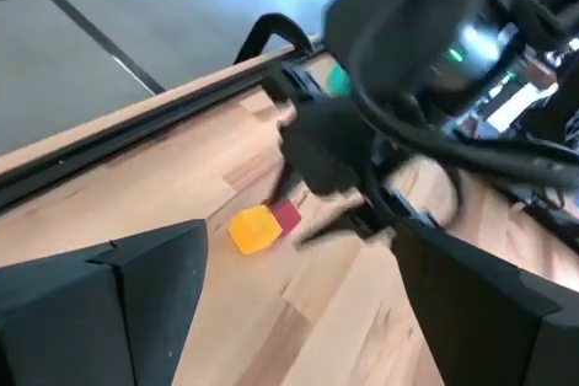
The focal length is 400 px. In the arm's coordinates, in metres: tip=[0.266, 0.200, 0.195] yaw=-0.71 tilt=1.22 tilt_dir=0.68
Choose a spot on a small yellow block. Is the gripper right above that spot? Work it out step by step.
Small yellow block: at (255, 228)
Going straight down, the gripper lands: below the image
Offset right in the image ~ 0.060 m
Offset up in the image ~ 0.149 m
Image right, in the arm's axes = (cos(yaw), sin(yaw)) = (cos(-0.71), sin(-0.71)) = (0.758, -0.652)
Image up, in the arm's axes = (-sin(yaw), cos(yaw)) = (0.652, 0.758)
Move = offset right * image right + offset up * image up = 0.060 * (0.758, -0.652) + 0.149 * (0.652, 0.758) = (0.143, 0.074) m
Goal = tip + move = (0.266, 0.200) + (0.143, 0.074) = (0.409, 0.274) m
Length of the move = sqrt(0.143**2 + 0.074**2) = 0.161 m
Lined up (within 0.02 m)? 0.161 >= 0.02, so no
